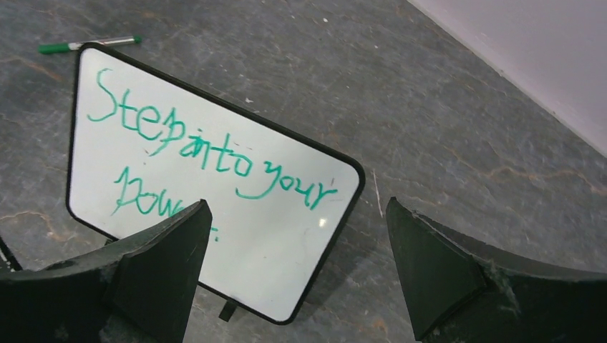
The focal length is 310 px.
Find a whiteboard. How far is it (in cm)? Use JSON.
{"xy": [171, 149], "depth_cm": 30.2}
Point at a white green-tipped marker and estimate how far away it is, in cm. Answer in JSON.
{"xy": [47, 49], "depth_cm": 46.2}
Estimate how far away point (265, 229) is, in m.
0.305
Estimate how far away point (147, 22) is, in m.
0.496
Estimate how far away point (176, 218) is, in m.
0.117
